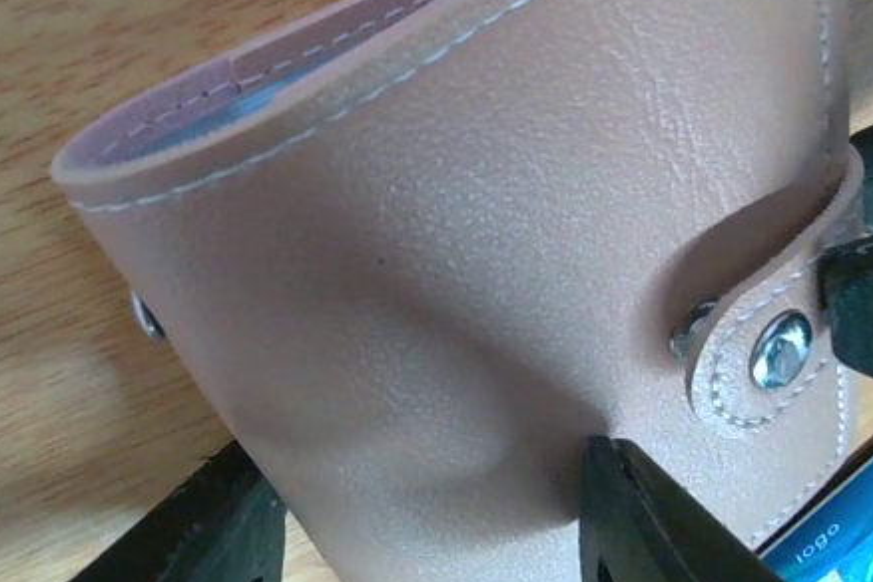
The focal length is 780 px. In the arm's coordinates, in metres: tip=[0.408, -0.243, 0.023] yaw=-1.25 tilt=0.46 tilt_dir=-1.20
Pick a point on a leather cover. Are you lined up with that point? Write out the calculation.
Leather cover: pixel (423, 258)
Where the gripper would land: (433, 479)
Error right in the picture ~ -0.005 m
Error up in the picture ~ 0.038 m
Picture right, in the arm's axes = (cos(yaw), sin(yaw)) = (cos(-1.25), sin(-1.25)) = (0.315, -0.949)
Picture up, in the arm's axes = (-sin(yaw), cos(yaw)) = (0.949, 0.315)
Move = error right * picture right + error up * picture up = -0.005 * (0.315, -0.949) + 0.038 * (0.949, 0.315) = (0.034, 0.017) m
Goal = tip + move = (0.408, -0.243) + (0.034, 0.017) = (0.442, -0.226) m
Distance to move = sqrt(0.034**2 + 0.017**2) = 0.038 m
Lined up (within 0.02 m)? 0.038 >= 0.02, so no
